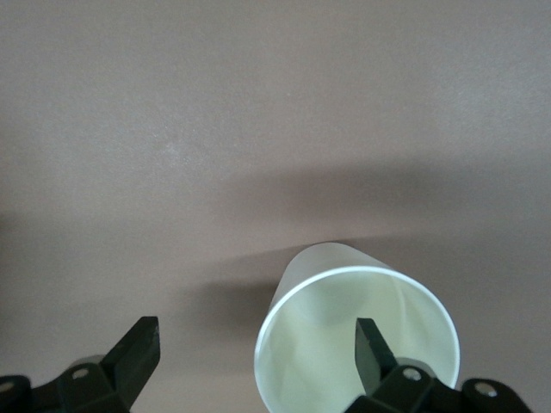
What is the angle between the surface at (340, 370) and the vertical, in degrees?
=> 11°
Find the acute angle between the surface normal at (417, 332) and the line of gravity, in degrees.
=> 87°
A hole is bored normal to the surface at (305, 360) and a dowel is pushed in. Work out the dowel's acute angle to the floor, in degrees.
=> 11°
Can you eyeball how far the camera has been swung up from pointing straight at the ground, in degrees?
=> 7°
